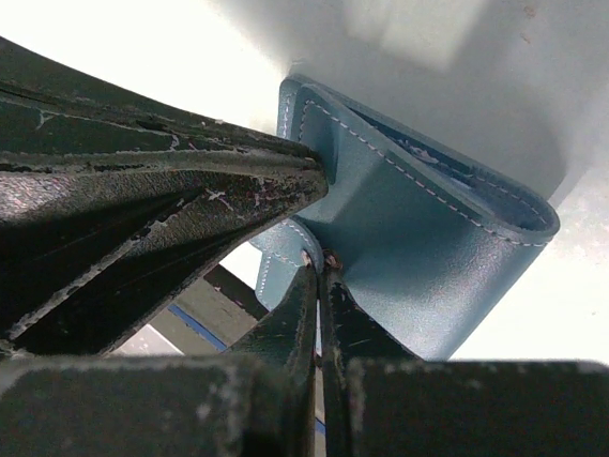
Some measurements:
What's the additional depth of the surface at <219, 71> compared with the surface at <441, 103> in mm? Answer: 40 millimetres.
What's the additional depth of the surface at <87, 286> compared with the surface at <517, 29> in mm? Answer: 27 millimetres.
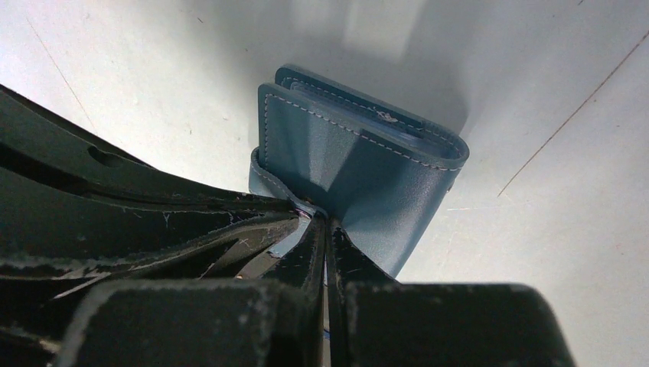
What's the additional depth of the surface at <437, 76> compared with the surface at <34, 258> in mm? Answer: 50 millimetres.
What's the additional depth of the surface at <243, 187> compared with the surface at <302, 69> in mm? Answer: 64 millimetres.
